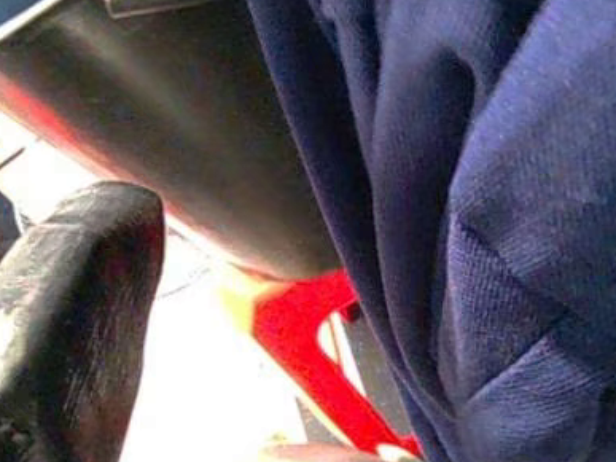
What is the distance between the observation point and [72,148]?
1.186 feet

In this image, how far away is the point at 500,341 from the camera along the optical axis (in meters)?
0.079

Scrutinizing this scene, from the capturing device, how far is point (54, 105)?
322mm

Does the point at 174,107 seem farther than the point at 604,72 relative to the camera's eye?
Yes

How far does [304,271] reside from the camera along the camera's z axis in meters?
0.454

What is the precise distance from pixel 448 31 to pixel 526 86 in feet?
0.041

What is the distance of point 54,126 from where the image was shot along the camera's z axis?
13.40 inches

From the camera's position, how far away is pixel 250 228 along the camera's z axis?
406 mm

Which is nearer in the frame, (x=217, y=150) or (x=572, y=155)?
(x=572, y=155)

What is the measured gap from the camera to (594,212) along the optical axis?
61 millimetres

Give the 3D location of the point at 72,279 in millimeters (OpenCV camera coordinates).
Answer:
(-24, 5, 67)

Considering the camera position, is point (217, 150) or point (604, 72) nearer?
point (604, 72)

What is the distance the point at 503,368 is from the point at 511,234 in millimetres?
23

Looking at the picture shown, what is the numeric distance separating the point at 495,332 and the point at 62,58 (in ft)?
0.881

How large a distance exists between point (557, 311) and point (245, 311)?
0.438 metres

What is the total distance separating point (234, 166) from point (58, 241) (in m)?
0.286

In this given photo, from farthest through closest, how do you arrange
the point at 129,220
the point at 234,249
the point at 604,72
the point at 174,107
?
the point at 234,249 > the point at 174,107 > the point at 129,220 > the point at 604,72

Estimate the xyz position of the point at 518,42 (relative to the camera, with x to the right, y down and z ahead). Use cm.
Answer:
(2.2, -1.9, 6.5)

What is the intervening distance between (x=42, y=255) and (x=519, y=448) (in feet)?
0.217

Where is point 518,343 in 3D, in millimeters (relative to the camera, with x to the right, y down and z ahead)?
(26, 14, 78)

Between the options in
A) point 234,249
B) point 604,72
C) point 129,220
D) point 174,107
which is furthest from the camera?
point 234,249

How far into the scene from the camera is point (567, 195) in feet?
0.201

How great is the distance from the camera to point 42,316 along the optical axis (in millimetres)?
62
